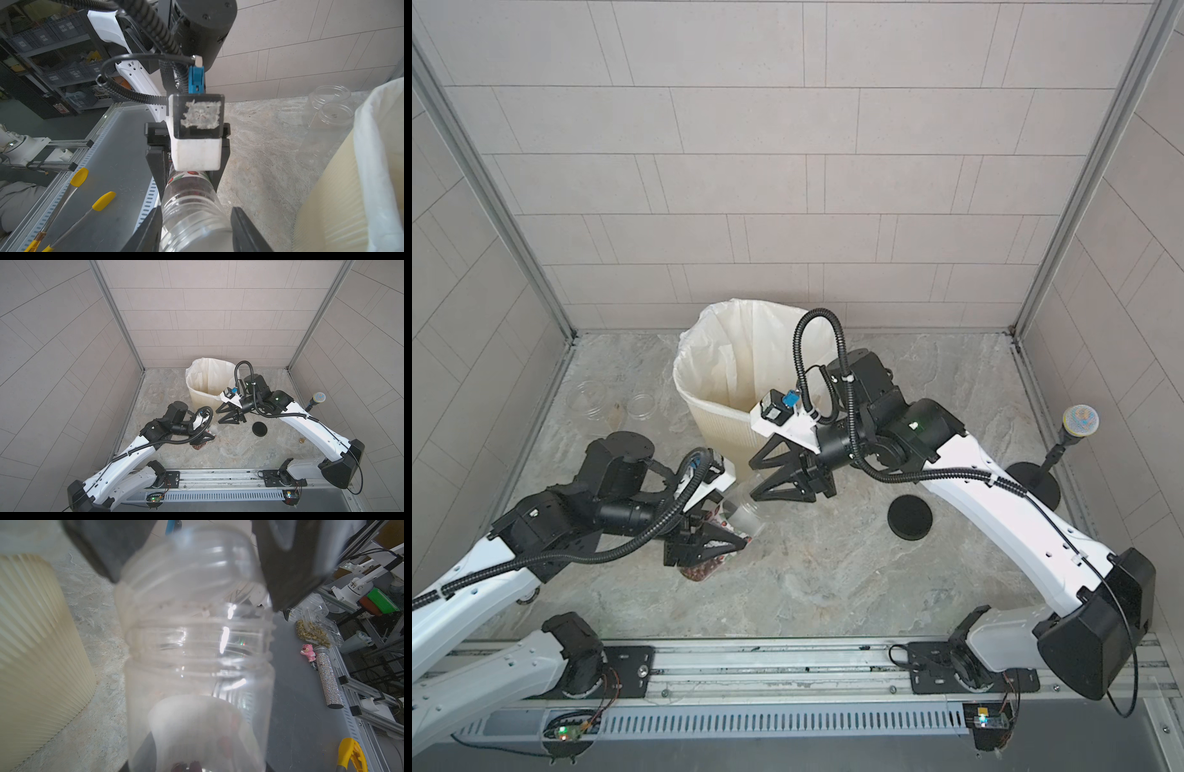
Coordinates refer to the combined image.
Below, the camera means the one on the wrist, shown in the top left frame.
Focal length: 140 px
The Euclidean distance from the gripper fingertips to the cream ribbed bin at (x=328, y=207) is 194 mm.
